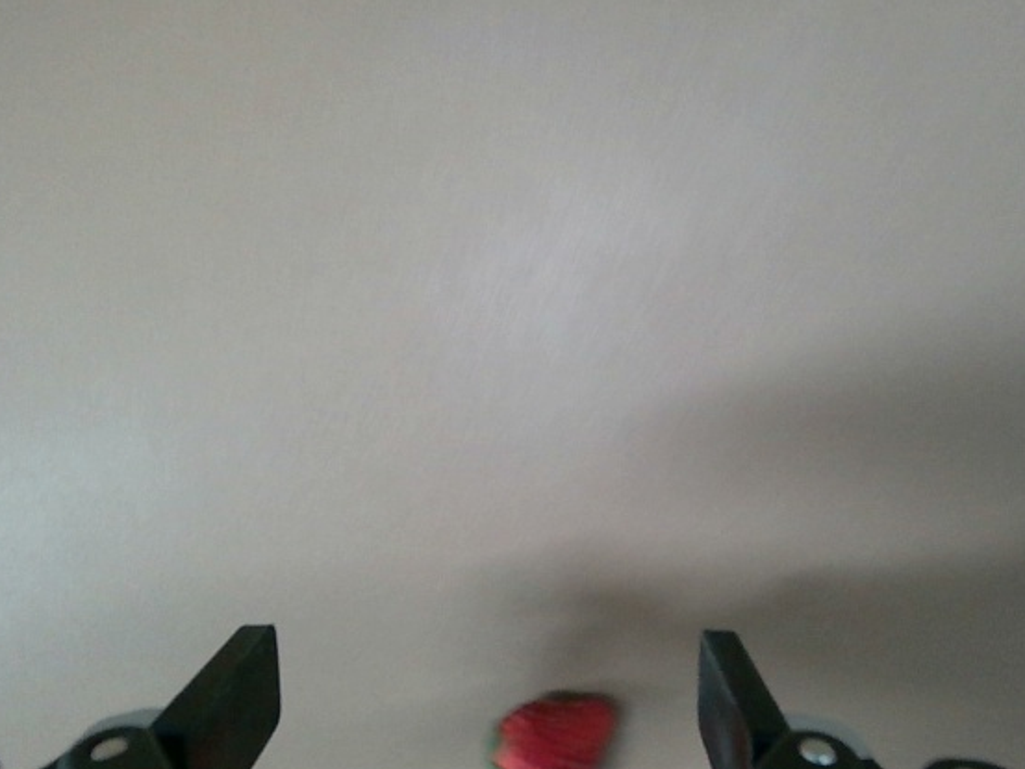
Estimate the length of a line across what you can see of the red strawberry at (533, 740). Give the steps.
Real size ≈ 3.1 cm
Endpoints: (499, 726), (597, 767)
Apparent size = √((597 - 499)² + (767 - 726)²) = 106 px
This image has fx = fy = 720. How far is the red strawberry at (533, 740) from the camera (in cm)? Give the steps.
Distance from the camera = focal length · real size / apparent size = 720 · 3.1 / 106 = 21.1 cm
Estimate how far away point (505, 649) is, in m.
0.225
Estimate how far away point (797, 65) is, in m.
0.187
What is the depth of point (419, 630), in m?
0.234
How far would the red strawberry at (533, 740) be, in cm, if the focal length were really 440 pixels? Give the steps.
Distance from the camera = focal length · real size / apparent size = 440 · 3.1 / 106 = 12.9 cm
